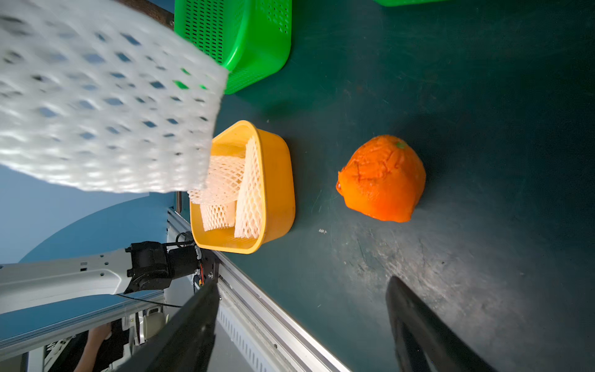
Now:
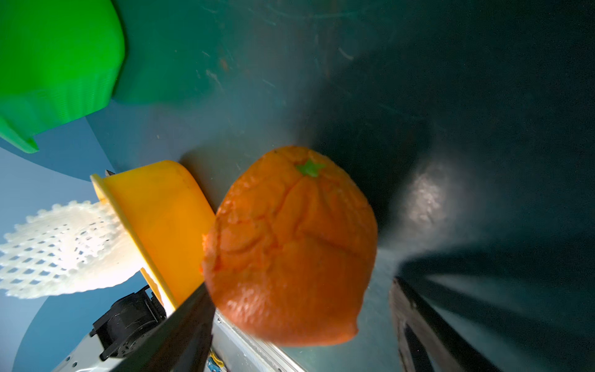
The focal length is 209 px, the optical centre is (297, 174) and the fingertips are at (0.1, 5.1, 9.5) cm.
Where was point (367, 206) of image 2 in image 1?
[422, 165]
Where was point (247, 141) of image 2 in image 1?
[354, 129]
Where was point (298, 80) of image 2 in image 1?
[404, 103]
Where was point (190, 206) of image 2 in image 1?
[285, 163]
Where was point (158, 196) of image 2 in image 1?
[273, 148]
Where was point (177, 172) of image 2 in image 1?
[283, 142]
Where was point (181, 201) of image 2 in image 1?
[282, 157]
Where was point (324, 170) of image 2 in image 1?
[406, 147]
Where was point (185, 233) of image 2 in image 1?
[279, 176]
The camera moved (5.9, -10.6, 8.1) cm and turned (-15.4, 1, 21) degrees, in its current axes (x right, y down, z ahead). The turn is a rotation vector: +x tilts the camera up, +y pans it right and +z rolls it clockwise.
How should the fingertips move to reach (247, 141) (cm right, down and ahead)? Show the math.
Same point in image 1: (354, 129)
Lens distortion: small
Corrected for the turn = (354, 129) rotated by (15.4, -1, -21) degrees = (323, 47)
Parallax in y = 47 - 141 = -94 px
Pixels from centre = 47 - 174 = -127 px
Depth = (focal length * move down - pixels from centre * move ahead) / parallax = (209 * (-10.6) - (-127) * 8.1) / (-94) = (-2215.4 - (-1028.7)) / (-94) = -1186.7 / (-94) = 12.6 cm
Right of the camera = (x - centre x) * depth / focal length = (247 - 297) * 12.6 / 209 = -3.0 cm
Down from the camera = (y - centre y) * depth / focal length = (141 - 174) * 12.6 / 209 = -2.0 cm
From the fingertips = (right, down, depth) - fingertips = (-3.0, -2.0, 12.6) - (0.1, 5.1, 9.5) = (-3.1, -7.1, 3.1) cm
Between the fingers? no
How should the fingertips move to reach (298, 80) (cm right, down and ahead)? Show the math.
Same point in image 1: (404, 103)
Lens distortion: small
Corrected for the turn = (404, 103) rotated by (15.4, -1, -21) degrees = (368, -7)
Parallax in y = -7 - 80 = -87 px
Pixels from centre = -7 - 174 = -181 px
Depth = (focal length * move down - pixels from centre * move ahead) / parallax = (209 * (-10.6) - (-181) * 8.1) / (-87) = (-2215.4 - (-1466.1)) / (-87) = -749.3 / (-87) = 8.6 cm
Right of the camera ≈ 0.0 cm
Down from the camera ≈ -3.6 cm
From the fingertips = (right, down, depth) - fingertips = (0.0, -3.6, 8.6) - (0.1, 5.1, 9.5) = (-0.1, -8.7, -0.9) cm
Between the fingers? no
